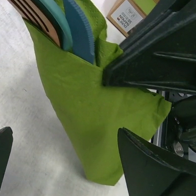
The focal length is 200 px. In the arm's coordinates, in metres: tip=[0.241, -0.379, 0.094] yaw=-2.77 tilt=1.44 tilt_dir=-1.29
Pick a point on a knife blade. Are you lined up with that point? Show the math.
Knife blade: pixel (77, 30)
Going straight down, the gripper lands at: (27, 155)
Error right in the image ≈ -0.029 m, ignoring height (the point only appears right of the landing spot because of the viewpoint)
Error up in the image ≈ 0.032 m
Image right, in the arm's axes = (cos(yaw), sin(yaw)) = (cos(-2.77), sin(-2.77)) = (-0.932, -0.363)
Image up, in the arm's axes = (-sin(yaw), cos(yaw)) = (0.363, -0.932)
Move = error right × image right + error up × image up = -0.029 × (-0.932, -0.363) + 0.032 × (0.363, -0.932) = (0.039, -0.019) m
Target = tip + move = (0.241, -0.379) + (0.039, -0.019) = (0.280, -0.398) m
Distance to move = √(0.039² + (-0.019)²) = 0.043 m
Lined up (within 0.02 m)? 0.043 ≥ 0.02, so no
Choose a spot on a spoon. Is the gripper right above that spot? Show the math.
Spoon: pixel (51, 12)
Going straight down, the gripper lands at: (27, 155)
Error right in the image ≈ -0.047 m, ignoring height (the point only appears right of the landing spot because of the viewpoint)
Error up in the image ≈ 0.028 m
Image right, in the arm's axes = (cos(yaw), sin(yaw)) = (cos(-2.77), sin(-2.77)) = (-0.932, -0.363)
Image up, in the arm's axes = (-sin(yaw), cos(yaw)) = (0.363, -0.932)
Move = error right × image right + error up × image up = -0.047 × (-0.932, -0.363) + 0.028 × (0.363, -0.932) = (0.054, -0.009) m
Target = tip + move = (0.241, -0.379) + (0.054, -0.009) = (0.295, -0.388) m
Distance to move = √(0.054² + (-0.009)²) = 0.055 m
Lined up (within 0.02 m)? 0.055 ≥ 0.02, so no
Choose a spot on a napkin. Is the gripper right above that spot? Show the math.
Napkin: pixel (88, 111)
Going straight down, the gripper lands at: (27, 155)
Error right in the image ≈ 0.011 m
Error up in the image ≈ 0.014 m
Image right, in the arm's axes = (cos(yaw), sin(yaw)) = (cos(-2.77), sin(-2.77)) = (-0.932, -0.363)
Image up, in the arm's axes = (-sin(yaw), cos(yaw)) = (0.363, -0.932)
Move = error right × image right + error up × image up = 0.011 × (-0.932, -0.363) + 0.014 × (0.363, -0.932) = (-0.005, -0.017) m
Target = tip + move = (0.241, -0.379) + (-0.005, -0.017) = (0.236, -0.396) m
Distance to move = √((-0.005)² + (-0.017)²) = 0.018 m
Lined up (within 0.02 m)? 0.018 < 0.02, so yes
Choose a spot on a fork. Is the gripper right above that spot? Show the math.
Fork: pixel (52, 33)
Going straight down, the gripper lands at: (27, 155)
Error right in the image ≈ -0.040 m, ignoring height (the point only appears right of the landing spot because of the viewpoint)
Error up in the image ≈ 0.032 m
Image right, in the arm's axes = (cos(yaw), sin(yaw)) = (cos(-2.77), sin(-2.77)) = (-0.932, -0.363)
Image up, in the arm's axes = (-sin(yaw), cos(yaw)) = (0.363, -0.932)
Move = error right × image right + error up × image up = -0.040 × (-0.932, -0.363) + 0.032 × (0.363, -0.932) = (0.049, -0.015) m
Target = tip + move = (0.241, -0.379) + (0.049, -0.015) = (0.290, -0.394) m
Distance to move = √(0.049² + (-0.015)²) = 0.051 m
Lined up (within 0.02 m)? 0.051 ≥ 0.02, so no
